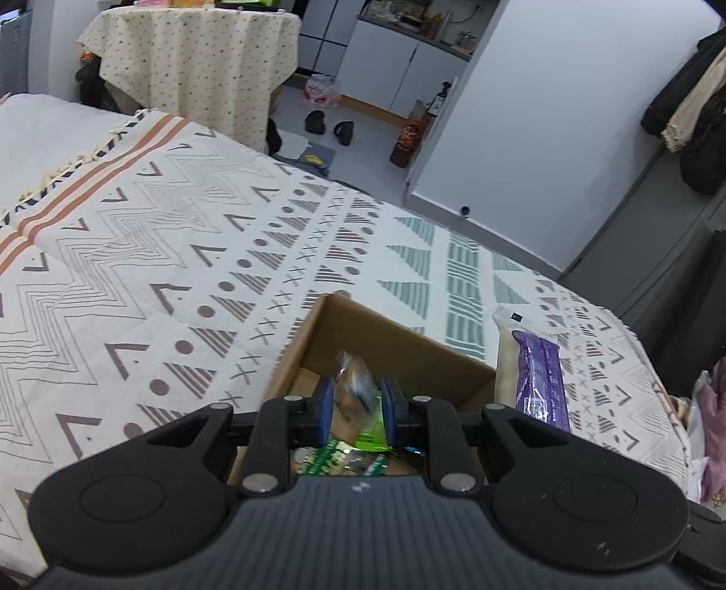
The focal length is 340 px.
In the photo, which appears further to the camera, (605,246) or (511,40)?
(605,246)

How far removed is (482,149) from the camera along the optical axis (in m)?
1.28

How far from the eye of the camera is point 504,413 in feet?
0.30

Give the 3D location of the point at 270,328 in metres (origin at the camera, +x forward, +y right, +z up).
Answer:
(0.327, -0.088, -0.026)

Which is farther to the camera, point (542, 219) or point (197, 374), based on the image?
point (542, 219)

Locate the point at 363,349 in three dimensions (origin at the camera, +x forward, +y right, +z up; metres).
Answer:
(0.265, 0.004, -0.037)

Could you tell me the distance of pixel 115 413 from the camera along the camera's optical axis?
21.0 centimetres

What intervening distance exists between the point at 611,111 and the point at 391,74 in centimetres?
167.2

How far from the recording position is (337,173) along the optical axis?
61.37 inches

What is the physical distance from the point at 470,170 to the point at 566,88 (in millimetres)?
599

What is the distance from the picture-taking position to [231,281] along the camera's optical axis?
0.35 meters

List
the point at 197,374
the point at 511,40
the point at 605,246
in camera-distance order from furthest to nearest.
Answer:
the point at 605,246 → the point at 511,40 → the point at 197,374

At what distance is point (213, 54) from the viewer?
0.54 m

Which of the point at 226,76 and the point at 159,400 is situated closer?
the point at 159,400

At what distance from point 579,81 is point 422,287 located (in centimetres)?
128.5

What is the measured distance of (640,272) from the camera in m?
1.01

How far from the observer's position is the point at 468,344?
0.41m

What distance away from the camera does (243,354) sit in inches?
11.63

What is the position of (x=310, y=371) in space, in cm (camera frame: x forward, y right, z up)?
(29.9, -4.4, -6.2)

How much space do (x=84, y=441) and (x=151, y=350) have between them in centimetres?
10.8

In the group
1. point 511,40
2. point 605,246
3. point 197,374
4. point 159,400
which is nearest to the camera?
point 159,400

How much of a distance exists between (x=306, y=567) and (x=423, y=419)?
0.07 m

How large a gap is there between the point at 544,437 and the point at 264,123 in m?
0.91
